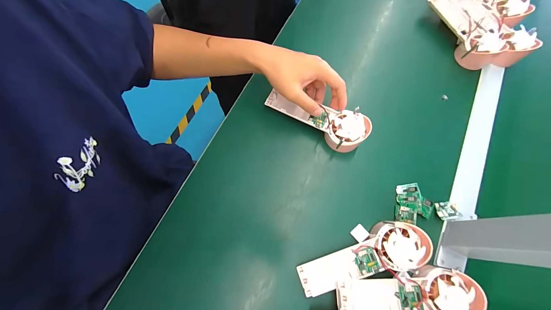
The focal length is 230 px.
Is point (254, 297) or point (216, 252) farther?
point (216, 252)

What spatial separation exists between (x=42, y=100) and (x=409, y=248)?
17.37 inches

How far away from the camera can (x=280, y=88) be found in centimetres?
34.9

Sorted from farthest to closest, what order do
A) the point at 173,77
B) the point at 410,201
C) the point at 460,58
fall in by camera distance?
the point at 460,58 > the point at 173,77 > the point at 410,201

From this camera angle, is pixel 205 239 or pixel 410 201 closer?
pixel 410 201

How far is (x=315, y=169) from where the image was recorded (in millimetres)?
422

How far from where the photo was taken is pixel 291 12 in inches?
19.88

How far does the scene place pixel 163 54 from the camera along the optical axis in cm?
35.7

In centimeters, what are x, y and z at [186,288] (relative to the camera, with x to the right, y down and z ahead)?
(-16.7, 25.0, 43.5)

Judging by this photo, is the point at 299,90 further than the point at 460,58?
No

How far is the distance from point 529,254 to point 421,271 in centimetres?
11.9

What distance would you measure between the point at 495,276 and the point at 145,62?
0.99m

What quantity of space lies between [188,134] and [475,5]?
1130 mm

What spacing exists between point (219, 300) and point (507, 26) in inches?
29.82

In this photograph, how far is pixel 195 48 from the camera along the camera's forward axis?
347 mm

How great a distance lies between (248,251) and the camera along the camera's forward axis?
48.8cm

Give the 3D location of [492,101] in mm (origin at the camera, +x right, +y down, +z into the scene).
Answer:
(427, -107, 459)

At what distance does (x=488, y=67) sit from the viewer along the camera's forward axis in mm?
460

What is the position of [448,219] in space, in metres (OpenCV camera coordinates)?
(0.264, 0.099, 0.356)

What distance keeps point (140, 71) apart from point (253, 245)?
380mm

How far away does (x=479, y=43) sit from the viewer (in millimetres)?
427

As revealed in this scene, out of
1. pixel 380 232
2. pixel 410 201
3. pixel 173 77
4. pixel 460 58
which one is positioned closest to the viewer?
pixel 380 232

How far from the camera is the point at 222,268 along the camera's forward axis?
0.47 metres
